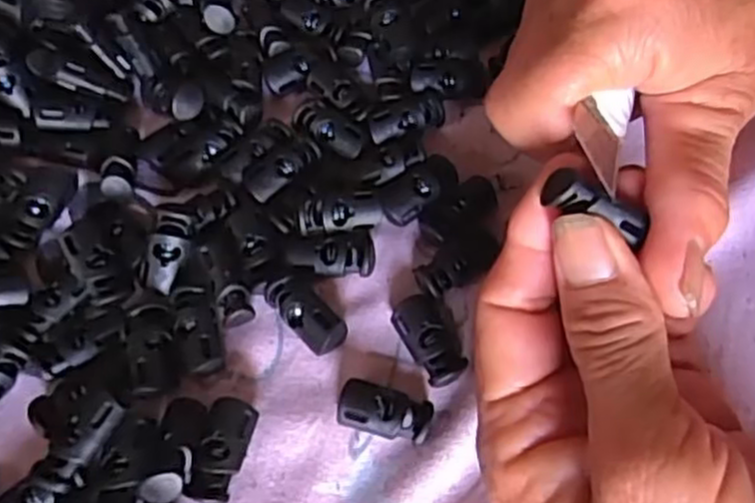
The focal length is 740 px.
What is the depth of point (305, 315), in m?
0.222
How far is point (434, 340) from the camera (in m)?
0.224
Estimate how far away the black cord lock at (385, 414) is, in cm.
21.7
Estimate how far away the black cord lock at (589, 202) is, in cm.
18.0
